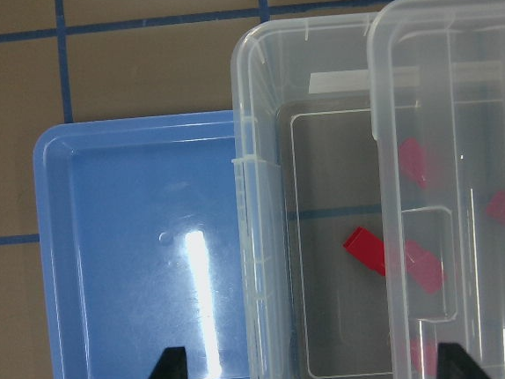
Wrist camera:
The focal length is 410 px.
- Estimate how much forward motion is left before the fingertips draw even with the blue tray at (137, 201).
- 32.3 cm
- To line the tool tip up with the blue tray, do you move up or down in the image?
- up
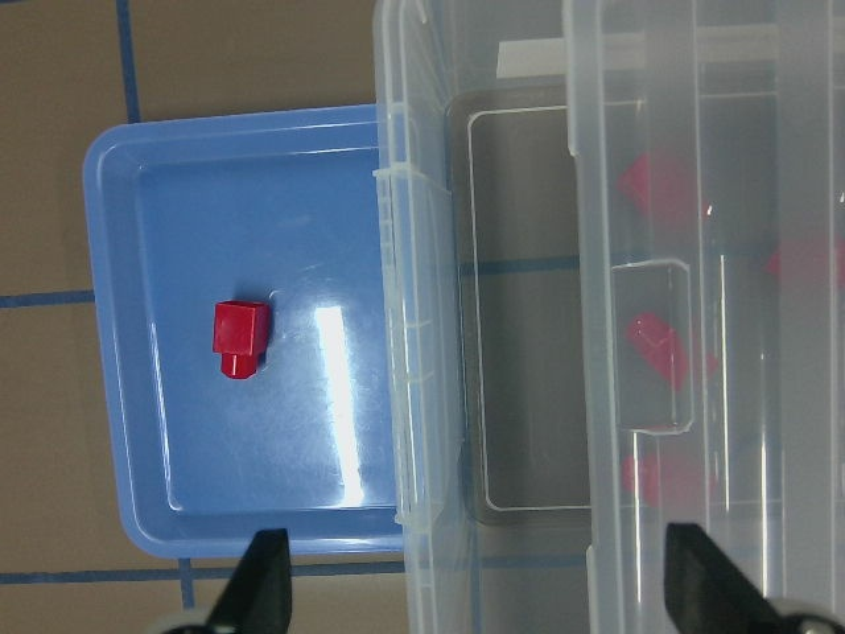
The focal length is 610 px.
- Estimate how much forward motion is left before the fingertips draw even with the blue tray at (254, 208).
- 33.1 cm
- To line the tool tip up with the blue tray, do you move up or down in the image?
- up
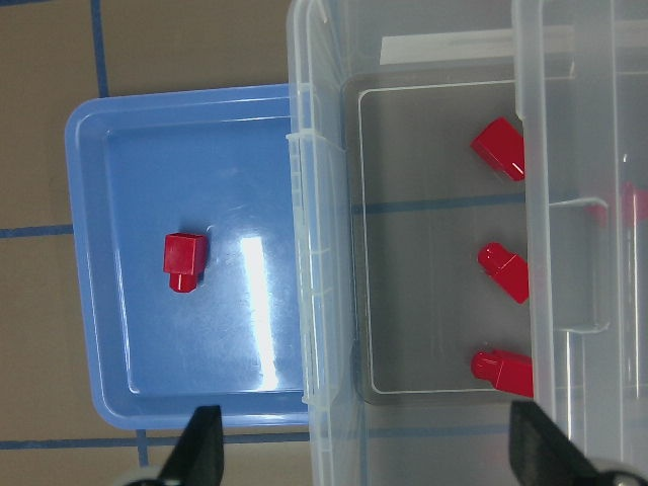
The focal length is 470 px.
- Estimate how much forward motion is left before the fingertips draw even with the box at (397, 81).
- 31.4 cm
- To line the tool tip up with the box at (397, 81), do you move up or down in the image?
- up
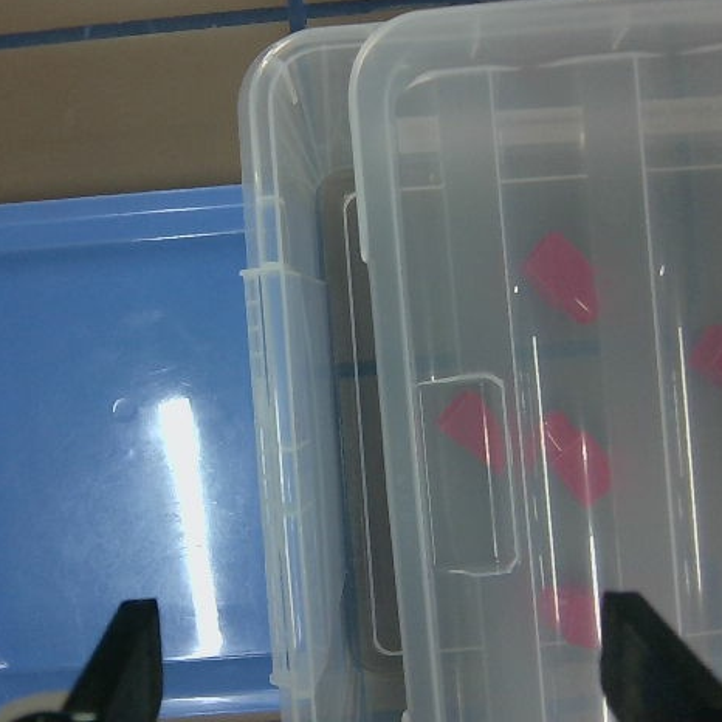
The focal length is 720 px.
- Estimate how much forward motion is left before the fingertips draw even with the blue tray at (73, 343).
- 32.4 cm
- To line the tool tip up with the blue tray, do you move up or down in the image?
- up
